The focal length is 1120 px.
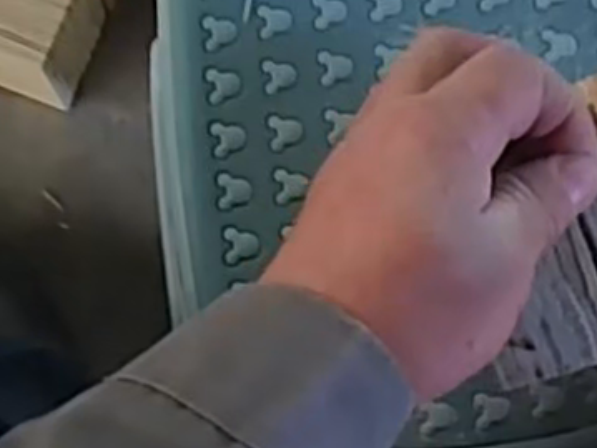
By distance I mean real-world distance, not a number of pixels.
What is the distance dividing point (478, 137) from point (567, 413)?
18.7cm

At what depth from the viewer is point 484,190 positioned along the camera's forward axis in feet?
1.097

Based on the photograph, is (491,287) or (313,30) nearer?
(491,287)

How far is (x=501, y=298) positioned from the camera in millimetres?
326

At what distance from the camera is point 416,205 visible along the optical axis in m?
0.323

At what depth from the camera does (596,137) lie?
1.220ft

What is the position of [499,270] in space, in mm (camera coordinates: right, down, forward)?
(58, 14, 326)

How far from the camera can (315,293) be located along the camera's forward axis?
1.033 feet

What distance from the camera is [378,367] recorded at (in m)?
0.308

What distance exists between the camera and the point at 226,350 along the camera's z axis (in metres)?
0.306

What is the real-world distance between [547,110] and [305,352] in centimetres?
12.0

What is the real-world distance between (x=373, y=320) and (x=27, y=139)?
563 millimetres

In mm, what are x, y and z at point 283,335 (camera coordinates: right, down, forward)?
(-4, 30, 304)

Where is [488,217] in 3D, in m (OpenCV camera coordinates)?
(0.054, -0.002, 0.327)

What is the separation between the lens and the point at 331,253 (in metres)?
0.322

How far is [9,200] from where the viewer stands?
810 millimetres

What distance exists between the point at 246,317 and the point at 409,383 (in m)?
0.050

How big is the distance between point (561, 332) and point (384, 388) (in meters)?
0.104

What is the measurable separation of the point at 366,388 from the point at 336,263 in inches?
1.48
